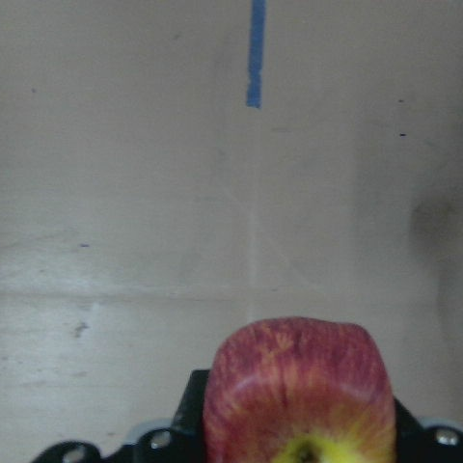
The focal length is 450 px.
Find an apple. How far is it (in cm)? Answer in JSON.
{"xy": [299, 393], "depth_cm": 11.1}
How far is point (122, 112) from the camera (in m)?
0.311
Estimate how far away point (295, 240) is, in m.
0.324
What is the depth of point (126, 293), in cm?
32.2
